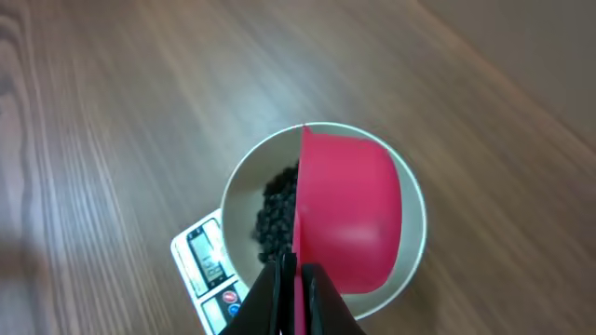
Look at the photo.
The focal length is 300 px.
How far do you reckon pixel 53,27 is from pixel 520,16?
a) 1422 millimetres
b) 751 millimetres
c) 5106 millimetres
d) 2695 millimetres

b)

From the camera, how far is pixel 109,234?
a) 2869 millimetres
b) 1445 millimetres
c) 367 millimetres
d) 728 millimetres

c)

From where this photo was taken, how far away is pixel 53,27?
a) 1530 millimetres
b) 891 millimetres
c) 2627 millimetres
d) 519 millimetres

d)

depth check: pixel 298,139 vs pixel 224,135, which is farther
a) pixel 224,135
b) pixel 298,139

a)

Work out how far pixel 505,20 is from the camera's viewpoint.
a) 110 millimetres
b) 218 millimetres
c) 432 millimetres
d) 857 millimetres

c)

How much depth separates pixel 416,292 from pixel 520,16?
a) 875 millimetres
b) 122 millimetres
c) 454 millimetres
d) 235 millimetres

b)

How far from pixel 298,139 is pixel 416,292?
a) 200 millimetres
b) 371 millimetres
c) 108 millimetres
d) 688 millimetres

a)

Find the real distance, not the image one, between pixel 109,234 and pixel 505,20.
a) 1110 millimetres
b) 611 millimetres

b)

